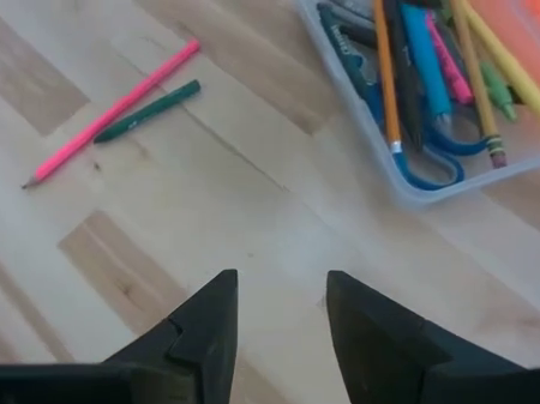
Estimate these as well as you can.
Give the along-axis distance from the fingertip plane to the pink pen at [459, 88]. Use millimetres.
Around 172 millimetres to go.
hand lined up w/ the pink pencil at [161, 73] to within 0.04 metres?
no
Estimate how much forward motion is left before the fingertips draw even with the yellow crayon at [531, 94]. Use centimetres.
16.9 centimetres forward.
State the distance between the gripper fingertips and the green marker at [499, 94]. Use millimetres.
Around 230 millimetres, I'd say.
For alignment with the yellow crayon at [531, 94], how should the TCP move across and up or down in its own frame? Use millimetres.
The gripper should go 175 millimetres right and 43 millimetres up.
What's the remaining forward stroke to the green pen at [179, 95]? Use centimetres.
About 21.1 centimetres.
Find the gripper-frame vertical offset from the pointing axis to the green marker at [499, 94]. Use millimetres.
The up/down move of the end effector in its own frame that lines it up with the green marker at [499, 94] is 43 millimetres up.
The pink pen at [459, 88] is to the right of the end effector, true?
yes
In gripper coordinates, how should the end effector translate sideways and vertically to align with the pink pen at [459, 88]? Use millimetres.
In the gripper frame, pointing the fingers straight at the pink pen at [459, 88] calls for a shift of 128 millimetres right and 46 millimetres up.
